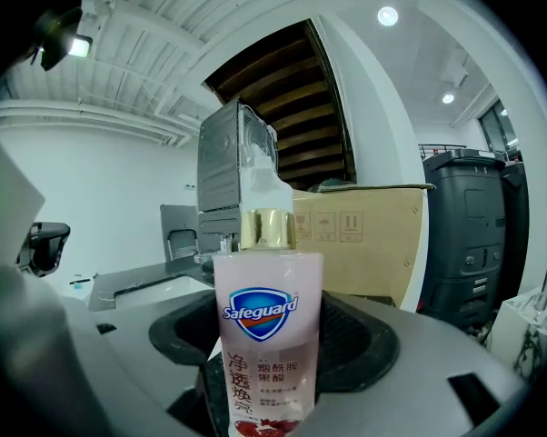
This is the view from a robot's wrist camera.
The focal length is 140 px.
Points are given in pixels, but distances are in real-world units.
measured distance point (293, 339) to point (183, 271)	0.64m
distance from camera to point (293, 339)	0.06m
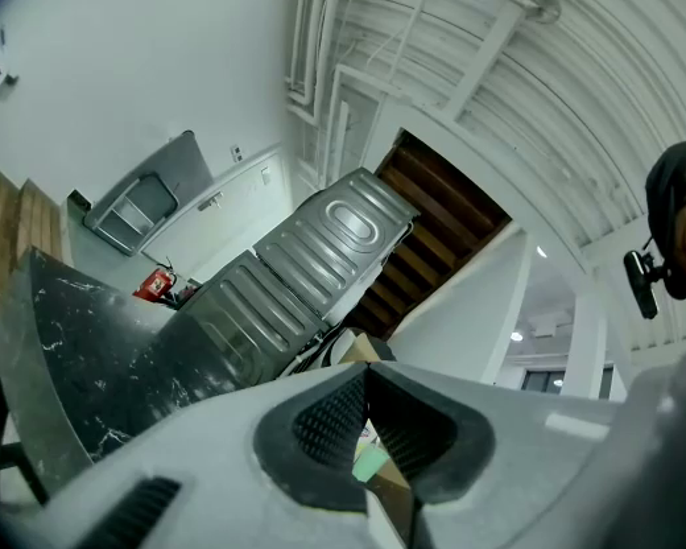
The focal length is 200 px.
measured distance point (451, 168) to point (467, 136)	0.48m
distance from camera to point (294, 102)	1.80m
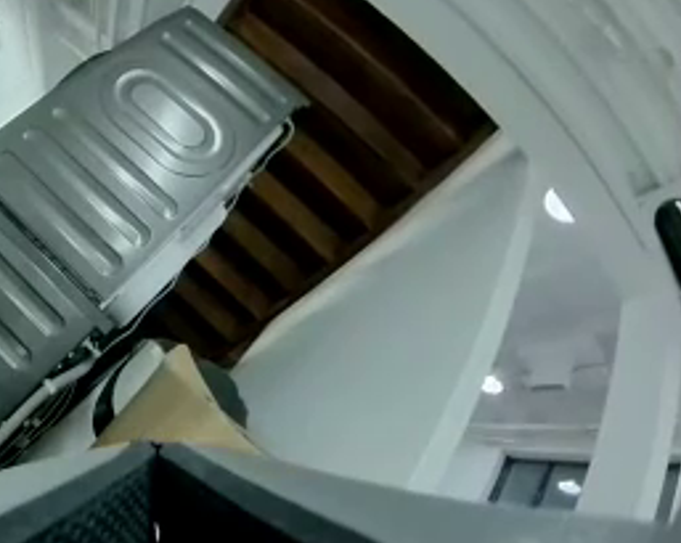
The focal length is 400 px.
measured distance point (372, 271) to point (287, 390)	0.77m
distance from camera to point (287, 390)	1.80m
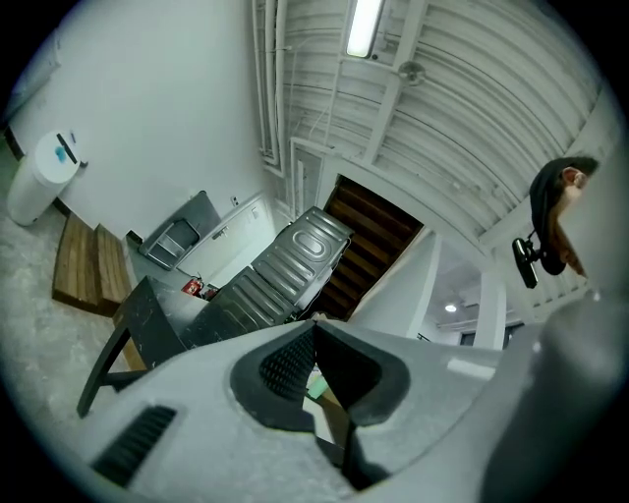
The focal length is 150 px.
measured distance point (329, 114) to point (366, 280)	2.26m
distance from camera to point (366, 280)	2.26m
